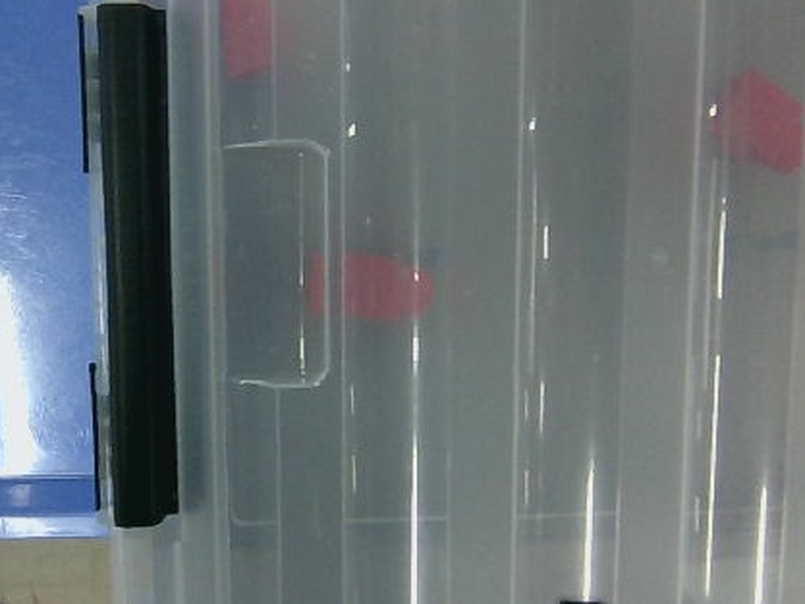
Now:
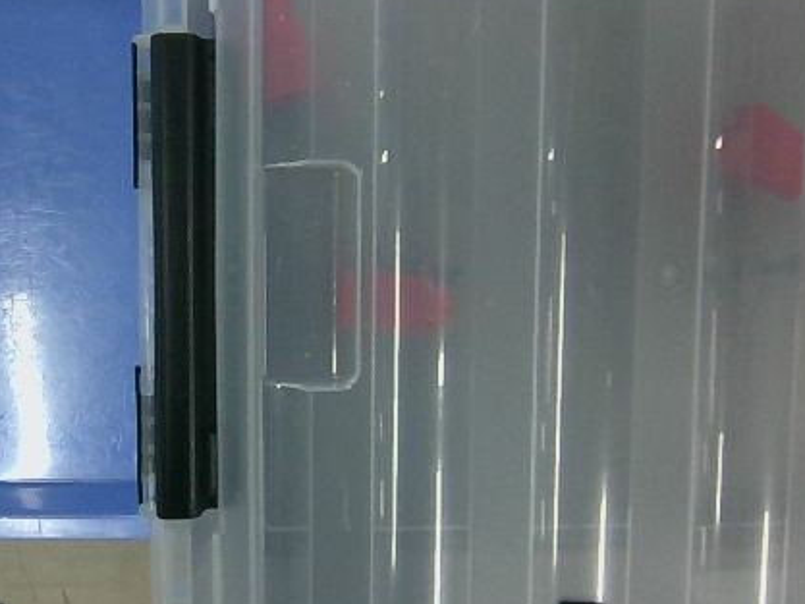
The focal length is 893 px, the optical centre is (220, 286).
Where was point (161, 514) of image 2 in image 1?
[119, 521]
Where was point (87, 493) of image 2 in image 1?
[54, 489]
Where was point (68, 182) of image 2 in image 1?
[27, 164]
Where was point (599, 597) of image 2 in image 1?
[588, 591]
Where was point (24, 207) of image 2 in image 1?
out of view
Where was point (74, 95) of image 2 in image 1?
[31, 72]
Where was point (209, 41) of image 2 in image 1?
[160, 11]
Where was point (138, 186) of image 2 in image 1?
[88, 170]
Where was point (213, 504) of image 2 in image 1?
[174, 509]
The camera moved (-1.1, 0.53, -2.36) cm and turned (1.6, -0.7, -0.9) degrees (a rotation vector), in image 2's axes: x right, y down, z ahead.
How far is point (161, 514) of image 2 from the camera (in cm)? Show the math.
In image 1: (119, 521)
Lens distortion: small
Without the rotation = (119, 521) rotated by (-1.6, 0.7, 0.9) degrees = (125, 546)
Parallax in x = 125 - 161 = -36 px
Pixels from centre = 125 - 220 = -95 px
Depth = (focal length * move right - pixels from centre * move ahead) / parallax = (893 * (-1.1) - (-95) * (-2.36)) / (-36) = (-982.3 - 224.2) / (-36) = -1206.5 / (-36) = 33.5 cm
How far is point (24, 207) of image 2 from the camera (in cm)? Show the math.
In image 1: out of view, so can't triangulate
Depth by eye ≈ 49.7 cm
